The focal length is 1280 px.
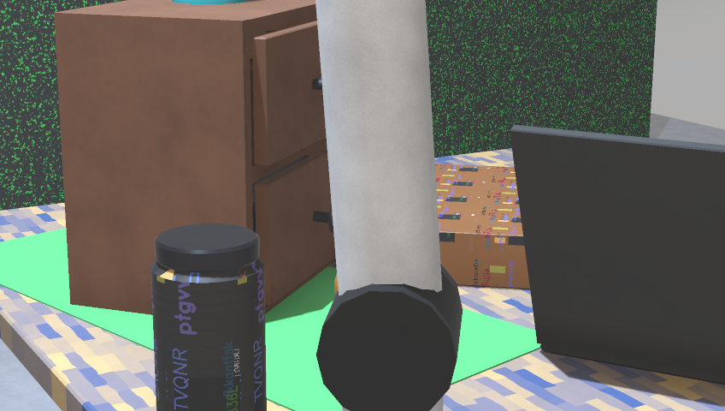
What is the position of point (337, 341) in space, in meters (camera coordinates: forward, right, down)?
(0.710, -0.014, 0.075)

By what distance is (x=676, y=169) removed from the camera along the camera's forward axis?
86.8cm

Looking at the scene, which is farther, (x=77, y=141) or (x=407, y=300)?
(x=77, y=141)

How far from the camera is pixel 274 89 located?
105.5 cm

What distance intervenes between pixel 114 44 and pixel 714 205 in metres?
0.50

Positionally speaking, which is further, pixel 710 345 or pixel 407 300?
pixel 710 345

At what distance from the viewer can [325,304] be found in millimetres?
1134

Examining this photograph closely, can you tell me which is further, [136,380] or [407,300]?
[136,380]

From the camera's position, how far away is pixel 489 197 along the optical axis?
1.31 m

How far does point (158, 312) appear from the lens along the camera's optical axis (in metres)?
0.82

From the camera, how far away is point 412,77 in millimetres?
691

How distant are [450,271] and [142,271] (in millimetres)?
286

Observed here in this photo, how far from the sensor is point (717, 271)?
2.960ft

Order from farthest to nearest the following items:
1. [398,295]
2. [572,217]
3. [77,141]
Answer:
1. [77,141]
2. [572,217]
3. [398,295]

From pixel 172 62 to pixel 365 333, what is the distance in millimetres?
414

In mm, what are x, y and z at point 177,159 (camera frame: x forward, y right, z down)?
(1060, -154, -38)

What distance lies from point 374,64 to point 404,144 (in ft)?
0.15

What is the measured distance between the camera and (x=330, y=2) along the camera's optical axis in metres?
0.68

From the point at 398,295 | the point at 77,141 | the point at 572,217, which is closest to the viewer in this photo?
the point at 398,295

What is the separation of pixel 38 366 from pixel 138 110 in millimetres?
224

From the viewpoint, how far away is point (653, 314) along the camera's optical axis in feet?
3.12

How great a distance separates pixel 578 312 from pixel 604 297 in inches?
1.18

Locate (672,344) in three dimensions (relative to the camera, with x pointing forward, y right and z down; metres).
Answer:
(0.960, 0.233, 0.105)
